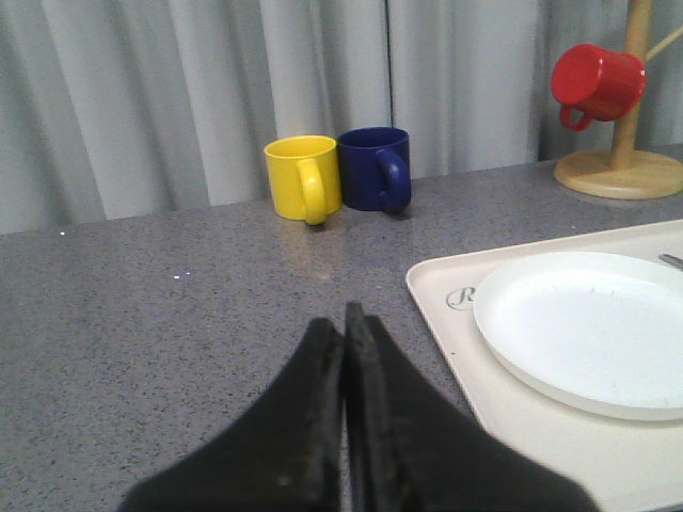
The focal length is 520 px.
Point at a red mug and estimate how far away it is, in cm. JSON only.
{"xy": [599, 82], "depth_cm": 54.3}
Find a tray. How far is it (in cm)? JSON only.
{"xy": [626, 463], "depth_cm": 29.6}
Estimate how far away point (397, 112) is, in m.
0.684
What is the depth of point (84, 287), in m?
0.536
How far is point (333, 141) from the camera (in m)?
0.646
